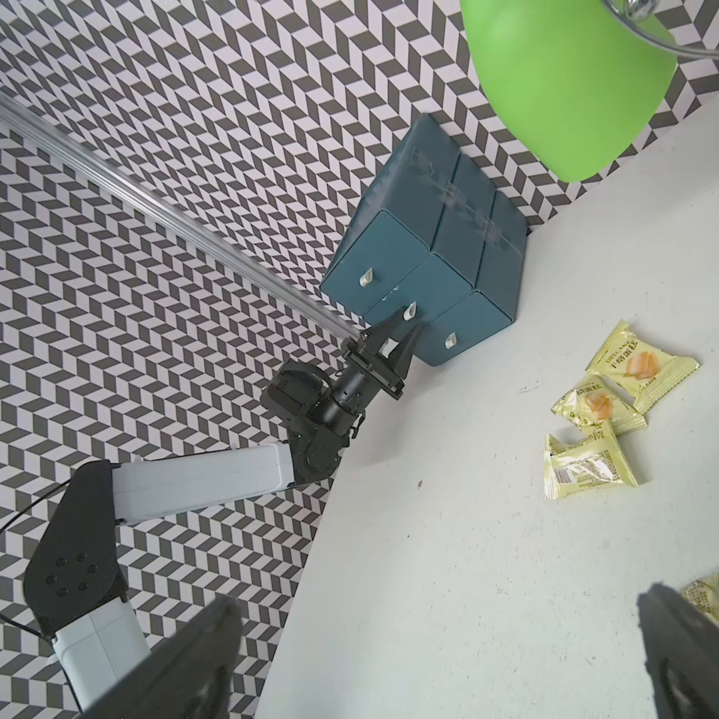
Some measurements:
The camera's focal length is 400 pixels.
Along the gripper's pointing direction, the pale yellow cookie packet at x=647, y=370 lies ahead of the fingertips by 22.9 centimetres.
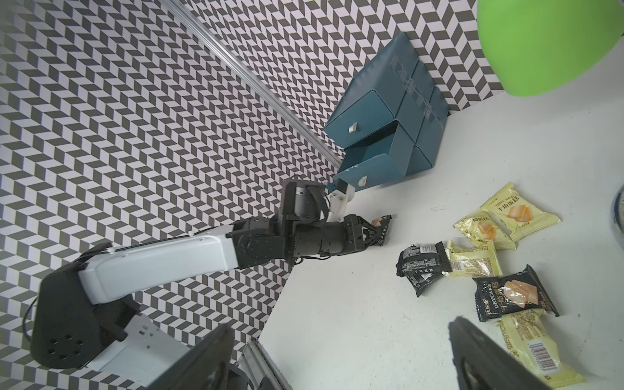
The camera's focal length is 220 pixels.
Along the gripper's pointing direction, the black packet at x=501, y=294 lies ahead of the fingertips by 12.8 centimetres.
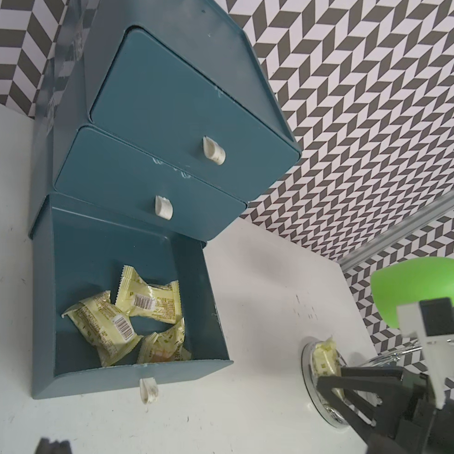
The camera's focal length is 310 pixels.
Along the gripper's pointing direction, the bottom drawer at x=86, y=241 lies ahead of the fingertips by 29.0 centimetres.
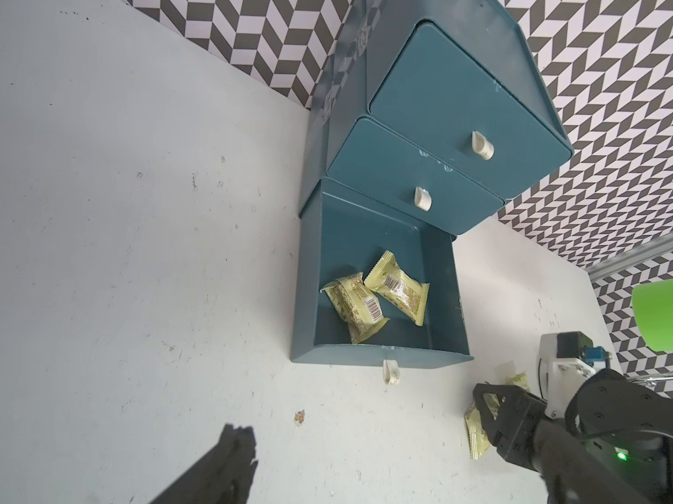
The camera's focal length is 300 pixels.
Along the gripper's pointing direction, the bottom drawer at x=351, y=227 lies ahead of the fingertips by 31.3 centimetres.
